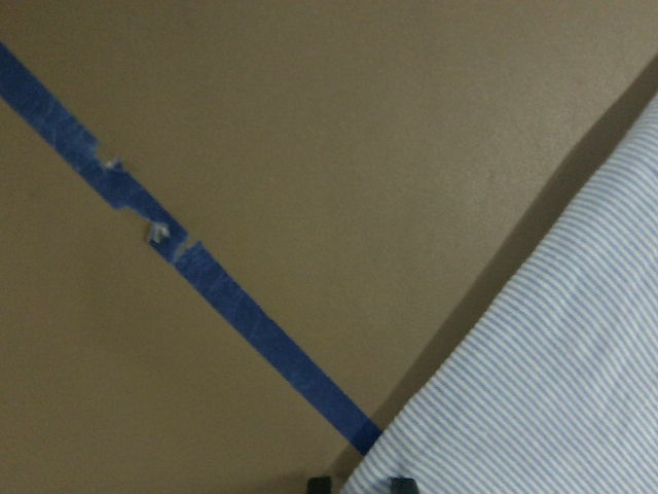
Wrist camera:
viewer distance to the spot at <48, 119>: 13.0 cm
measured depth of the spot at <504, 232>: 16.8 cm
the spot at <563, 425> observed depth: 16.1 cm
range to the spot at <193, 230>: 14.1 cm
lens-to-spot at <315, 352> distance: 15.3 cm
the spot at <326, 169> z distance from camera: 15.0 cm
est. distance the spot at <504, 232> to the spot at <315, 352>: 7.8 cm
